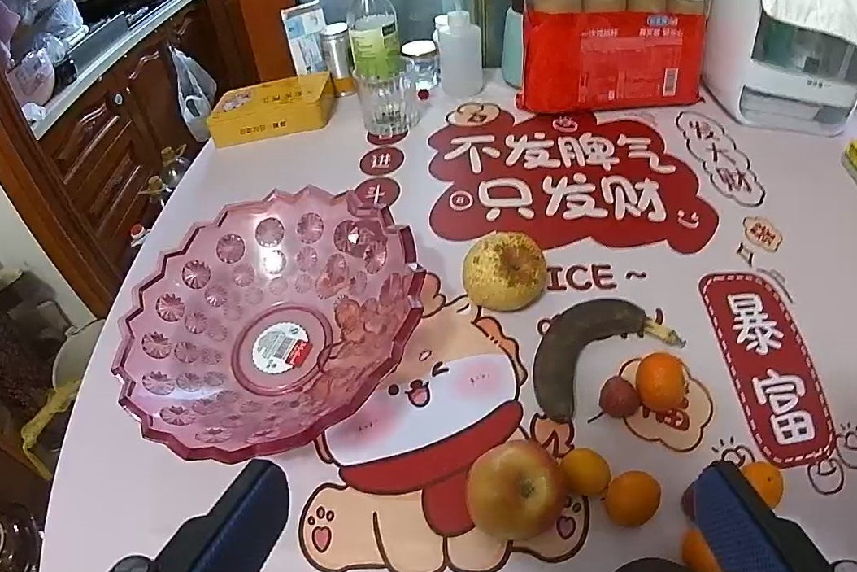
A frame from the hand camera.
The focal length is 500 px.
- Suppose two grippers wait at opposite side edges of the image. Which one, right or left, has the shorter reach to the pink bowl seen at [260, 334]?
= left
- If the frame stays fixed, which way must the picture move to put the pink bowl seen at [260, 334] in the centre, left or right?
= right
